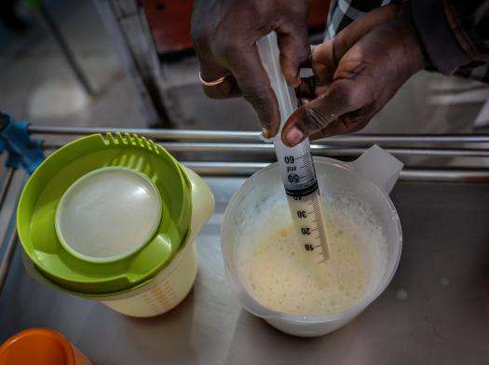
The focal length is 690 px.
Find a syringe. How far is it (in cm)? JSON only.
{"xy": [296, 164], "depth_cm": 61.0}
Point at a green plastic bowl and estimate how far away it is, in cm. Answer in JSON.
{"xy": [80, 167], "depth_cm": 62.4}
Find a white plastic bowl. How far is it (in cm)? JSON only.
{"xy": [332, 192], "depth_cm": 69.6}
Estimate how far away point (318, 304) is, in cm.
63.0
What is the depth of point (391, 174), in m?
0.640
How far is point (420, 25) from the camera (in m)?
0.627
